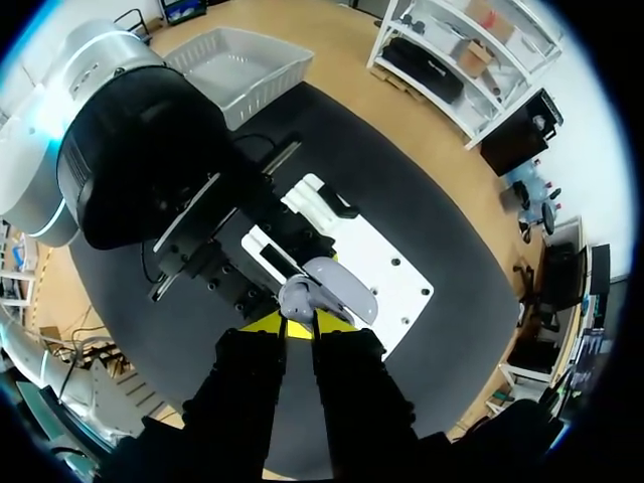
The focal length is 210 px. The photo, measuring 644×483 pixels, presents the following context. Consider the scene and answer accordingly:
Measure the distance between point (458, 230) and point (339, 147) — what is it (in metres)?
0.289

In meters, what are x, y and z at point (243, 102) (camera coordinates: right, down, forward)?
(-0.108, -0.219, 0.290)

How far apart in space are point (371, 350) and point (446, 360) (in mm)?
381

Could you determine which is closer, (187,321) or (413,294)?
(187,321)

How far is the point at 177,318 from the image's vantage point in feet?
0.892

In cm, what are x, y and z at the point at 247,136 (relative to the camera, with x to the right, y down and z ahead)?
(-10.8, -17.4, 33.8)

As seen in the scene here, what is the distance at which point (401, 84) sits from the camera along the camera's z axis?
136.5 centimetres

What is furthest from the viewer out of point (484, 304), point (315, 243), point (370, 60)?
point (370, 60)

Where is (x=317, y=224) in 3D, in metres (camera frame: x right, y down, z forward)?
(0.014, -0.015, 0.320)

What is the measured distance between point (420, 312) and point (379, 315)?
0.079 m

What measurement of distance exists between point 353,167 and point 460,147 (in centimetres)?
167.4

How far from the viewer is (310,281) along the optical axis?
0.112 metres

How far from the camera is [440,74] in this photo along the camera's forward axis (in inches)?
43.26

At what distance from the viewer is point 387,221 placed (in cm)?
34.0

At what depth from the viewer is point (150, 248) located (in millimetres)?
285

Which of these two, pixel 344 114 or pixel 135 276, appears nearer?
pixel 135 276

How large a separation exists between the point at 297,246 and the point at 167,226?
0.236ft

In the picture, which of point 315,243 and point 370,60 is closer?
point 315,243

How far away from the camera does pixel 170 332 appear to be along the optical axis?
265mm

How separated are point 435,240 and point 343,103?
52.22 inches

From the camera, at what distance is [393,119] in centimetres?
130.3

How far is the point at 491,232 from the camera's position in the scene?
1.220 metres

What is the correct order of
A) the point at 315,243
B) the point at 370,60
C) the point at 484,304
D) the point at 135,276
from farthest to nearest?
1. the point at 370,60
2. the point at 484,304
3. the point at 135,276
4. the point at 315,243
